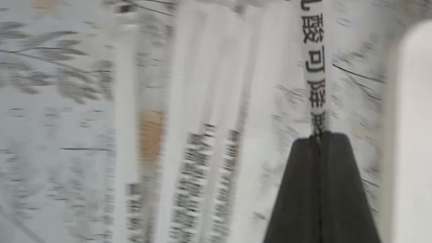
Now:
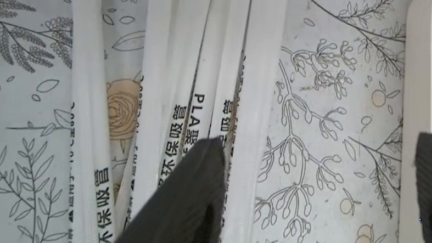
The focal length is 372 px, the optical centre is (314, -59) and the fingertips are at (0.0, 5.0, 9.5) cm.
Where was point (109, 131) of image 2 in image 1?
[138, 153]
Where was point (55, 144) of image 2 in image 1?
[98, 162]
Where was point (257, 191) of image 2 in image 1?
[255, 207]
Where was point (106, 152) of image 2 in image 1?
[136, 170]
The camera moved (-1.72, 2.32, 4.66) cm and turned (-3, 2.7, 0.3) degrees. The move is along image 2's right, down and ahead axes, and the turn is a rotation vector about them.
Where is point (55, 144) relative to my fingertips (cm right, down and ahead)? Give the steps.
In image 1: (98, 162)
Lens distortion: small
With the camera's turn undone = (98, 162) rotated by (3, -2.7, -0.3) degrees = (82, 143)
Parallax in x = 82 - 55 = 27 px
Pixels from centre = 82 - 314 = -232 px
Depth = (focal length · move right - pixels from centre · move ahead) / parallax = (372 · (-1.72) - (-232) · 4.66) / 27 = (-639.84 - (-1081.12)) / 27 = 441.28 / 27 = 16.3 cm
Right of the camera ≈ -11.4 cm
Down from the camera ≈ 8.3 cm
From the fingertips = (right, down, depth) - fingertips = (-11.4, 8.3, 16.3) - (0.0, 5.0, 9.5) = (-11.4, 3.3, 6.8) cm
Between the fingers? no
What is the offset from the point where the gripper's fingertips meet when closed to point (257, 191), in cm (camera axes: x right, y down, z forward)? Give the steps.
In image 1: (255, 207)
Lens distortion: small
With the camera's turn undone = (255, 207) rotated by (3, -2.7, -0.3) degrees = (241, 181)
Parallax in x = 241 - 257 = -16 px
Pixels from centre = 241 - 314 = -73 px
Depth = (focal length · move right - pixels from centre · move ahead) / parallax = (372 · (-1.72) - (-73) · 4.66) / (-16) = (-639.84 - (-340.18)) / (-16) = -299.66 / (-16) = 18.7 cm
Right of the camera ≈ -2.9 cm
Down from the camera ≈ 11.8 cm
From the fingertips = (right, down, depth) - fingertips = (-2.9, 11.8, 18.7) - (0.0, 5.0, 9.5) = (-2.9, 6.8, 9.2) cm
Between the fingers? no
